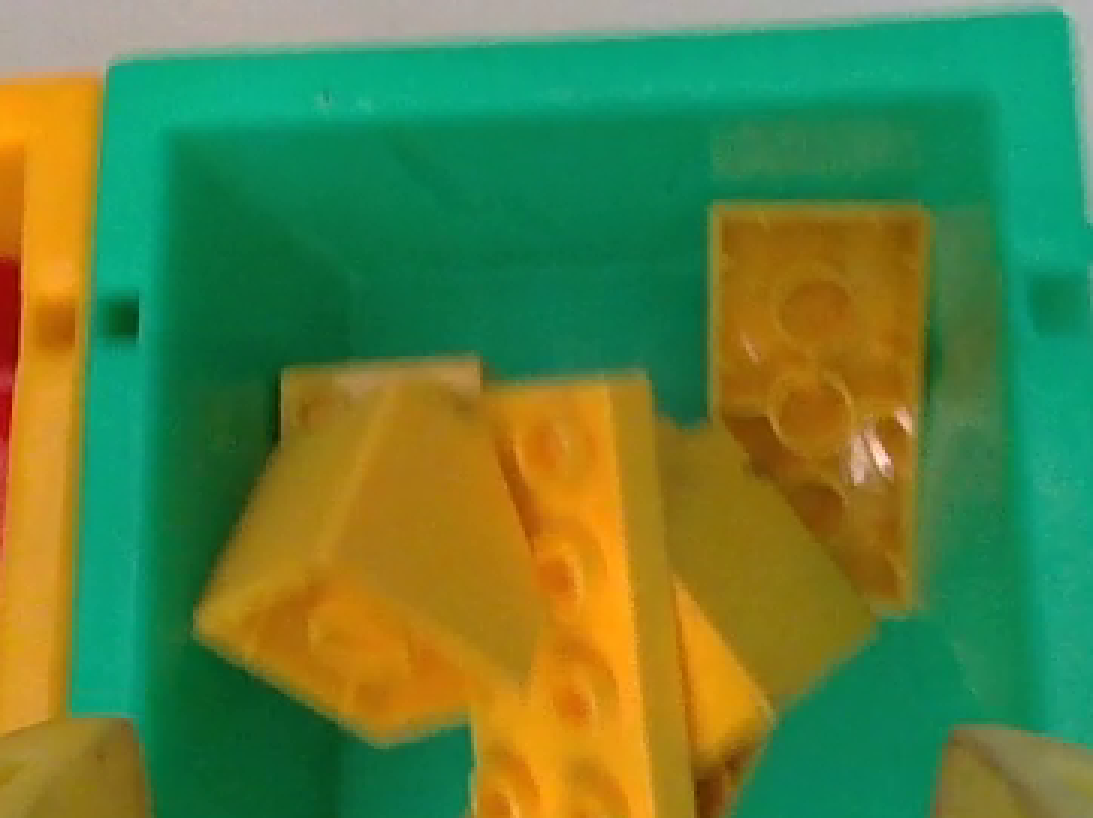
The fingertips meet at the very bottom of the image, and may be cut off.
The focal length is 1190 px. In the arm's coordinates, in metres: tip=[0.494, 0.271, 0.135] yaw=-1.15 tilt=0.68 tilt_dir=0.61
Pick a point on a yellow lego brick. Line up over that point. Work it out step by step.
Yellow lego brick: at (372, 584)
Spot straight below the gripper: (608, 711)
Error right in the image ≈ -0.026 m
Error up in the image ≈ 0.016 m
Image right, in the arm's axes = (cos(yaw), sin(yaw)) = (cos(-1.15), sin(-1.15)) = (0.408, -0.913)
Image up, in the arm's axes = (-sin(yaw), cos(yaw)) = (0.913, 0.408)
Move = error right * image right + error up * image up = -0.026 * (0.408, -0.913) + 0.016 * (0.913, 0.408) = (0.004, 0.030) m
Target = tip + move = (0.494, 0.271) + (0.004, 0.030) = (0.498, 0.301) m
Distance to move = sqrt(0.004^2 + 0.030^2) = 0.030 m
Lined up before moving (within 0.02 m)? 0.030 >= 0.02, so no
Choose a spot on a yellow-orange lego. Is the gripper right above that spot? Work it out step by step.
Yellow-orange lego: at (816, 312)
Spot straight below the gripper: (608, 711)
Error right in the image ≈ 0.029 m
Error up in the image ≈ 0.058 m
Image right, in the arm's axes = (cos(yaw), sin(yaw)) = (cos(-1.15), sin(-1.15)) = (0.408, -0.913)
Image up, in the arm's axes = (-sin(yaw), cos(yaw)) = (0.913, 0.408)
Move = error right * image right + error up * image up = 0.029 * (0.408, -0.913) + 0.058 * (0.913, 0.408) = (0.065, -0.003) m
Target = tip + move = (0.494, 0.271) + (0.065, -0.003) = (0.559, 0.268) m
Distance to move = sqrt(0.065^2 + (-0.003)^2) = 0.065 m
Lined up (within 0.02 m)? 0.065 >= 0.02, so no
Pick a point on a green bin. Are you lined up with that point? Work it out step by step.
Green bin: at (493, 203)
Spot straight below the gripper: (608, 711)
Error right in the image ≈ -0.019 m
Error up in the image ≈ 0.073 m
Image right, in the arm's axes = (cos(yaw), sin(yaw)) = (cos(-1.15), sin(-1.15)) = (0.408, -0.913)
Image up, in the arm's axes = (-sin(yaw), cos(yaw)) = (0.913, 0.408)
Move = error right * image right + error up * image up = -0.019 * (0.408, -0.913) + 0.073 * (0.913, 0.408) = (0.059, 0.047) m
Target = tip + move = (0.494, 0.271) + (0.059, 0.047) = (0.553, 0.318) m
Distance to move = sqrt(0.059^2 + 0.047^2) = 0.075 m
Lined up (within 0.02 m)? 0.075 >= 0.02, so no
